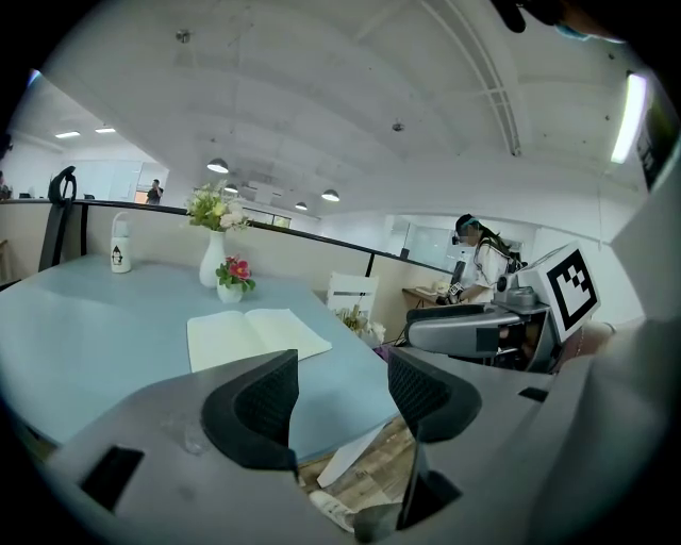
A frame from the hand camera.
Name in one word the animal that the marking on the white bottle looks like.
Penguin
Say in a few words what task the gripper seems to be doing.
Reaching toward an open notebook
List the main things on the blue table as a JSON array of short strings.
["white bottle", "tall white vase with flowers", "small white pot with red flower", "open notebook"]
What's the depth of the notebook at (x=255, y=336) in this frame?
About 1.0 feet.
